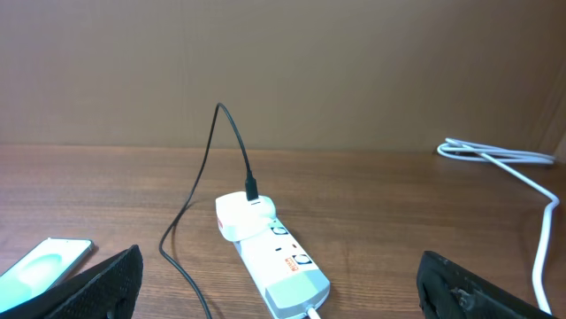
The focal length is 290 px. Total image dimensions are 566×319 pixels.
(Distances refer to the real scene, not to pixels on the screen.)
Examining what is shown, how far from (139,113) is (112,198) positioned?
0.232 m

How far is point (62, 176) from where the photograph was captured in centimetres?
53.3

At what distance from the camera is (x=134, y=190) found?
0.487m

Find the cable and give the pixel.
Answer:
(184, 208)

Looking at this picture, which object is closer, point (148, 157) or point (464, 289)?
point (464, 289)

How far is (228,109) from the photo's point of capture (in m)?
0.614

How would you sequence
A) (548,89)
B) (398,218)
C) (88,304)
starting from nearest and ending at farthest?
(88,304) → (398,218) → (548,89)

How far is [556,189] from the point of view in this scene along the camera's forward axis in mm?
488

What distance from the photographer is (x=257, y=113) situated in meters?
0.615

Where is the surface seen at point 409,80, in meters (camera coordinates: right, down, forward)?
(0.258, -0.156, 0.568)

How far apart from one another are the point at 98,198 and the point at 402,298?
1.527 ft

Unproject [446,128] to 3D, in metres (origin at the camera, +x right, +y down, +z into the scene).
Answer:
(0.354, -0.065, 0.608)

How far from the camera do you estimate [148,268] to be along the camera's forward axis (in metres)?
0.333

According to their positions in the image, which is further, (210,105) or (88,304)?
(210,105)

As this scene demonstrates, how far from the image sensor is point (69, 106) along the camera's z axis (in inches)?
24.79

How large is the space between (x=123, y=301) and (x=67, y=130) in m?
0.731

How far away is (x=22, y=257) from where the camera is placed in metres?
0.350

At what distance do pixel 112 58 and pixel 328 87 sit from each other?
44.2 cm
